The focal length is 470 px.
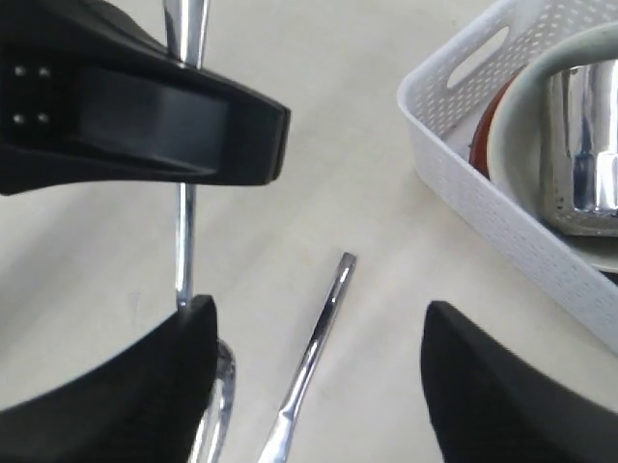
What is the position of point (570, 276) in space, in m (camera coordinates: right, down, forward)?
(0.131, 0.032, 0.241)

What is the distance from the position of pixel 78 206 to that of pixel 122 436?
1.233 ft

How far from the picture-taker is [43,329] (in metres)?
0.365

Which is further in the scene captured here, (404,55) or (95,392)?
(404,55)

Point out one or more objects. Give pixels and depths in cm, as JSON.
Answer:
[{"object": "bowl", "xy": [512, 125], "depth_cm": 26.6}]

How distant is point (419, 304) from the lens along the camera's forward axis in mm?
315

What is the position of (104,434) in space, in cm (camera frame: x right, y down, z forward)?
(-2.5, 2.7, 5.9)

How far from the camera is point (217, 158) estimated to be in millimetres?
120

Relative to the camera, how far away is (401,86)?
271mm

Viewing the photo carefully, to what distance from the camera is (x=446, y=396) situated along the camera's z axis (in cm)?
10.0

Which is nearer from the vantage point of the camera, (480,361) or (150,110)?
(480,361)

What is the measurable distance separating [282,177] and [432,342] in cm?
27.1

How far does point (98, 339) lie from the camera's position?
13.87 inches

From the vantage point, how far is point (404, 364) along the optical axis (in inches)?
11.95

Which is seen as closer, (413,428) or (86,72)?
(86,72)

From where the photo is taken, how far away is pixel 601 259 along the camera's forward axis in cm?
23.9

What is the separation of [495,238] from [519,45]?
0.134 meters

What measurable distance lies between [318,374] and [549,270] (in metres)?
0.154
